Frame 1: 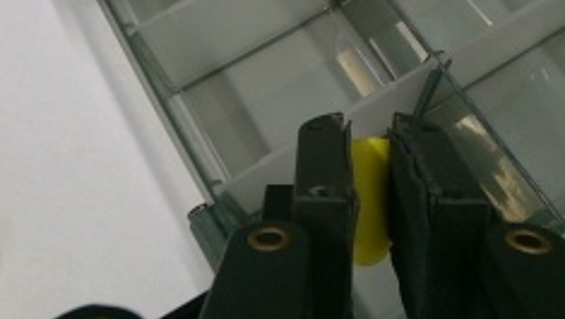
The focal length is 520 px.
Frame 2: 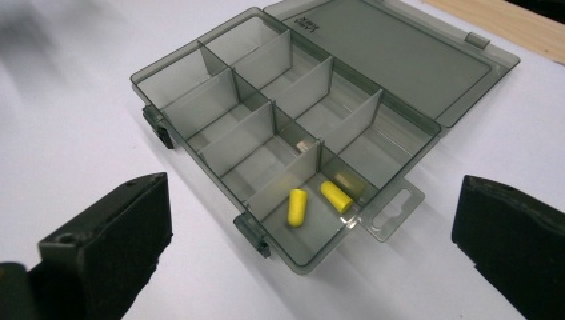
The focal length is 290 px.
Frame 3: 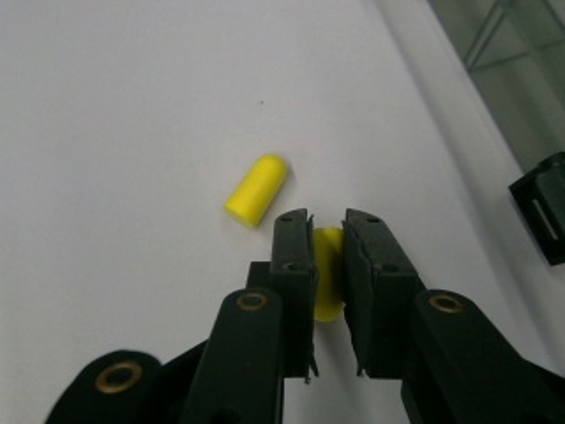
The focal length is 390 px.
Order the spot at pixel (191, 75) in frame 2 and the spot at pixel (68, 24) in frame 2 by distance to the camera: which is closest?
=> the spot at pixel (191, 75) in frame 2
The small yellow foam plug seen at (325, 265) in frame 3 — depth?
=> 9.0 cm
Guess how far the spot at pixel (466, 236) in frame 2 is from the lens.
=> 8.4 cm
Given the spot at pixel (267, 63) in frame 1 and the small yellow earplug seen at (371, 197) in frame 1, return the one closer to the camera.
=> the small yellow earplug seen at (371, 197) in frame 1
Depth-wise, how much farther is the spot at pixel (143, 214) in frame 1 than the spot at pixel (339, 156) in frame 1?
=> 8.2 cm
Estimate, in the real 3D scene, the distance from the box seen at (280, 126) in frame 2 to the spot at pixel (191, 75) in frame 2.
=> 10.3 cm
